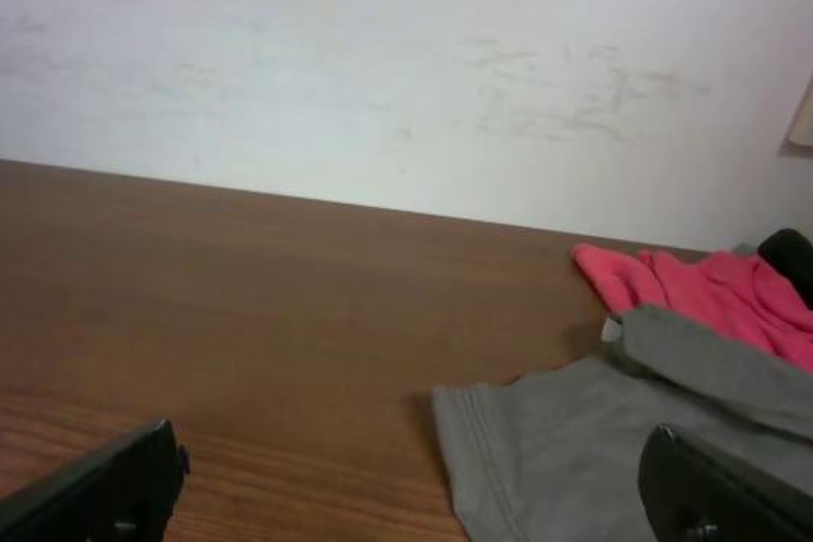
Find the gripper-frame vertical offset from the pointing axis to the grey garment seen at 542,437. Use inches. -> The up/down move of the end effector in its own frame that lines it up with the grey garment seen at 542,437 is 6.4 inches down.
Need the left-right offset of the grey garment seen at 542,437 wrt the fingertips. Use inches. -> The arm's lateral step to align the jaws with the grey garment seen at 542,437 is 3.3 inches to the right.
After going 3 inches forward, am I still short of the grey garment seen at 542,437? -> Yes.
